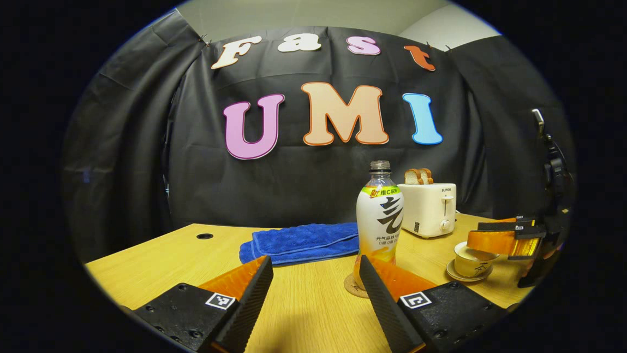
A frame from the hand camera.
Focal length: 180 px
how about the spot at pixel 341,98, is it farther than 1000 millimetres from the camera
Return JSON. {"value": false}
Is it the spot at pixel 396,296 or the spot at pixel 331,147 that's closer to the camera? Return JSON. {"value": "spot at pixel 396,296"}
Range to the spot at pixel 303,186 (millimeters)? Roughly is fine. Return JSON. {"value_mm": 800}
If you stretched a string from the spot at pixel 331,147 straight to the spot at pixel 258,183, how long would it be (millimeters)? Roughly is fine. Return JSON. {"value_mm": 392}
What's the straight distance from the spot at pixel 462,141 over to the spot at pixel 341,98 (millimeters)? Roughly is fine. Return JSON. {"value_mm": 714}
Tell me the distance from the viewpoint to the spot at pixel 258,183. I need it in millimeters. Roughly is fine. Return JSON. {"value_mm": 809}
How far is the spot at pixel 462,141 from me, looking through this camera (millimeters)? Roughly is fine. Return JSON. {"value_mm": 680}
